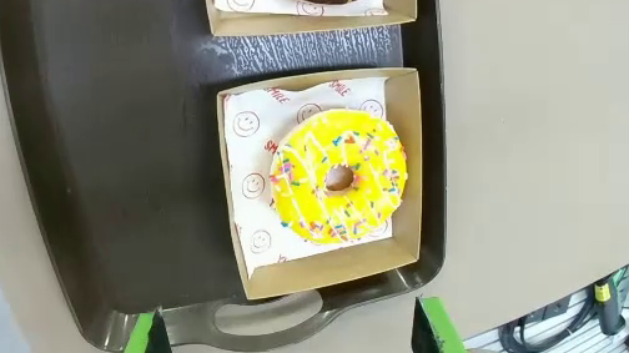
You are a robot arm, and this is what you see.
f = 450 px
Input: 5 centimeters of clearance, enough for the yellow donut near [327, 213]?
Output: No
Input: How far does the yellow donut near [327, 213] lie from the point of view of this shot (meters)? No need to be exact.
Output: Approximately 0.30 meters
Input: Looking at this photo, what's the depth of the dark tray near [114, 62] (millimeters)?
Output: Approximately 270 millimeters
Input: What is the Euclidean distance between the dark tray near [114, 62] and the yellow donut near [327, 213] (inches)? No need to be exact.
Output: Approximately 7 inches
